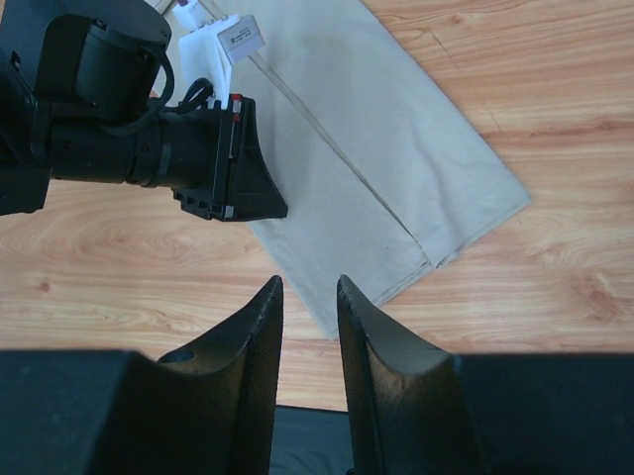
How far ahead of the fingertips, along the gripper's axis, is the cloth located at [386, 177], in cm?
around 19.8 cm
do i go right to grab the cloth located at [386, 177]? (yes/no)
yes
